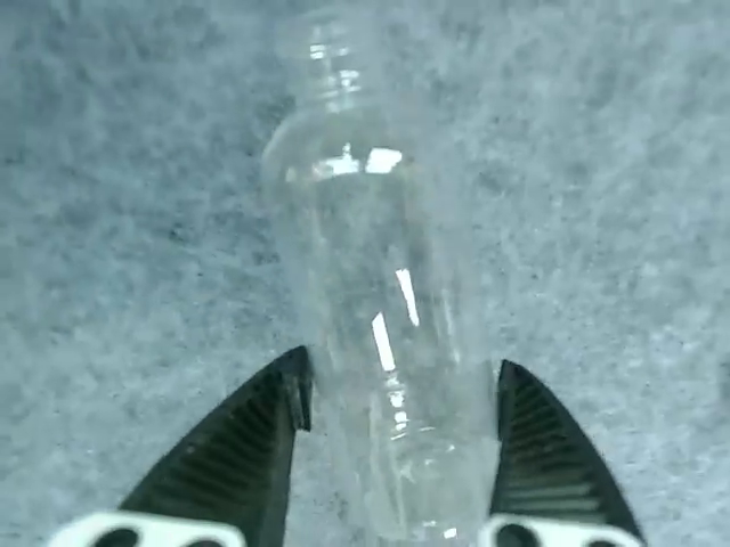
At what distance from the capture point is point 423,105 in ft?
0.348

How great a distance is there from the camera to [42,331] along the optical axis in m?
0.129

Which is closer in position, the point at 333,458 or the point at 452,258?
the point at 452,258

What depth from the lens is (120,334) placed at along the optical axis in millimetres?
129

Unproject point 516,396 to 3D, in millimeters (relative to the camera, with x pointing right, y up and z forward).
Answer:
(29, -25, 108)

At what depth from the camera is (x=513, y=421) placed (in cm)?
10.0

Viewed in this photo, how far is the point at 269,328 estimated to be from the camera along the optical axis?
0.128 metres

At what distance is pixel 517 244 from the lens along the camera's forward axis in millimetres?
120

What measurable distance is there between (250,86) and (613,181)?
0.082 metres

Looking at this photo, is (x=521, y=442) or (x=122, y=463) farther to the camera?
(x=122, y=463)

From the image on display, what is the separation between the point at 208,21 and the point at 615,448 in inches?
5.72

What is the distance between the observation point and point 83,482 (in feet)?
0.480

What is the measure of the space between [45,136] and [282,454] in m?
0.085

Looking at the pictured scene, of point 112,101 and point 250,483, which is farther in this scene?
point 112,101

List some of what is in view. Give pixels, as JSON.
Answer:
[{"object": "clear bottle", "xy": [366, 262]}]

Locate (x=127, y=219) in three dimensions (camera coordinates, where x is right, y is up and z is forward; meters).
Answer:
(-0.057, 0.013, 0.119)

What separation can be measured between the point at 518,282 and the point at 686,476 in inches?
3.14

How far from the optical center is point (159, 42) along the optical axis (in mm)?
106
